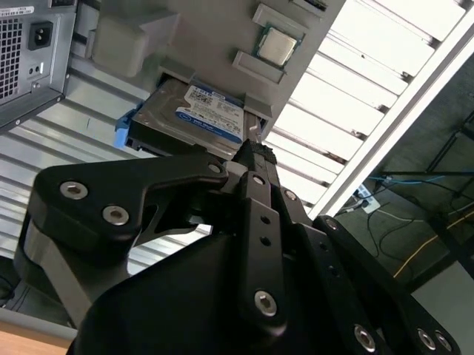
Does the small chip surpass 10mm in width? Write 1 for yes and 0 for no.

1

